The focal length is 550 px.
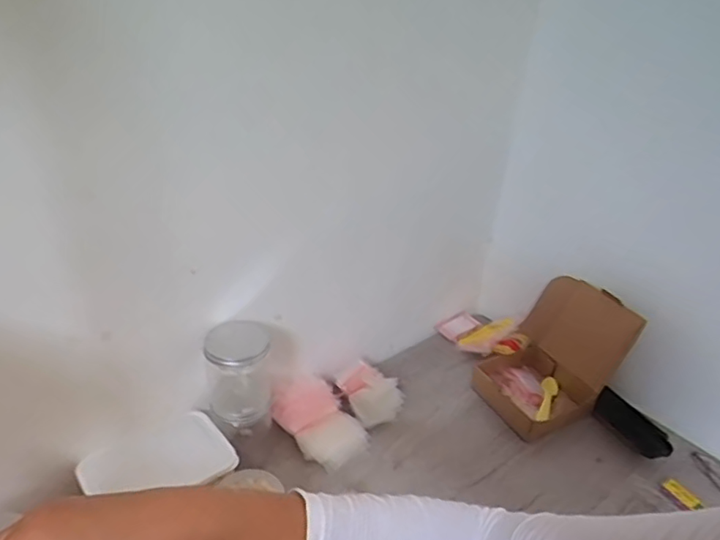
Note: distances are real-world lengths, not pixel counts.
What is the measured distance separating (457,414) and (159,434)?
52.9cm

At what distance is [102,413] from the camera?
72.7cm

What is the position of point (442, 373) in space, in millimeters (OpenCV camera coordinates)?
(167, 210, 1114)

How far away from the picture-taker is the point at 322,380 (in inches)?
38.35

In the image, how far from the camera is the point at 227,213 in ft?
3.648

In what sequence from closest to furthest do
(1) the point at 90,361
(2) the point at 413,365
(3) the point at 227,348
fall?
(1) the point at 90,361, (3) the point at 227,348, (2) the point at 413,365

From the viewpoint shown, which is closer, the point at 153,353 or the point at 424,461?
the point at 153,353

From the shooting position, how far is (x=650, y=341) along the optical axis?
943mm

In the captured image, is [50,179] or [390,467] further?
[390,467]

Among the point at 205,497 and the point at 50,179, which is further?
the point at 50,179

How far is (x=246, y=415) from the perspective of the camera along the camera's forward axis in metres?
0.797

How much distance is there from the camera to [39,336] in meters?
0.643

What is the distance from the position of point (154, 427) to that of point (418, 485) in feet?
1.373

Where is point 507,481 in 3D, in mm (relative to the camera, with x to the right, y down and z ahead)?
(244, 349, 908)

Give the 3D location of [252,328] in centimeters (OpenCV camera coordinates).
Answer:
(-15.8, 8.5, 80.2)

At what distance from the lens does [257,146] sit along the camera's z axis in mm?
1002

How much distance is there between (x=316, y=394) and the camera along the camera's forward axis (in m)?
0.947

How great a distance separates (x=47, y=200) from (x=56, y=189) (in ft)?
0.048

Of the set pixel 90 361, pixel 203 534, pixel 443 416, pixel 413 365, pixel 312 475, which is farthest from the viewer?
pixel 413 365

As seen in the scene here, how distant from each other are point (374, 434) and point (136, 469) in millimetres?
373

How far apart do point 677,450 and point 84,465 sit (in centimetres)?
94.1

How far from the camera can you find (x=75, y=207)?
0.608 metres

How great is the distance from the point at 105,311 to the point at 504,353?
0.756 metres
